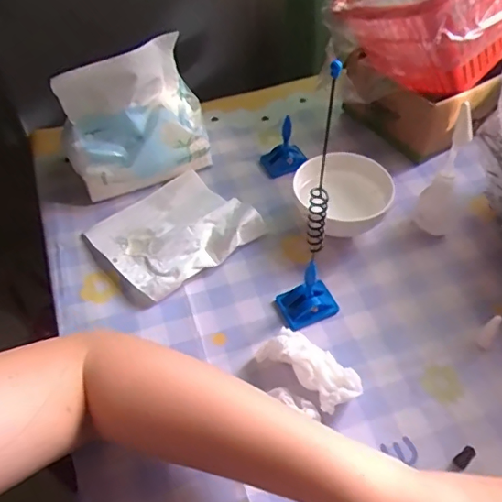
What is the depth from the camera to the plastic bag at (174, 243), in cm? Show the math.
Opposite edges: (125, 279), (248, 204)
Actual span parallel to the image plane ≈ 13.3 cm
Span in the image = √((248 − 125)² + (279 − 204)²) = 144 px
Focal length ≈ 520 px
Distance = focal length × actual span ÷ span in the image = 520 × 13.3 ÷ 144 = 48.0 cm
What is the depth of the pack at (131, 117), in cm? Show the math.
Opposite edges: (62, 143), (199, 100)
Actual span parallel to the image plane ≈ 13.6 cm
Span in the image = √((199 − 62)² + (143 − 100)²) = 144 px
Distance = focal length × actual span ÷ span in the image = 520 × 13.6 ÷ 144 = 49.1 cm
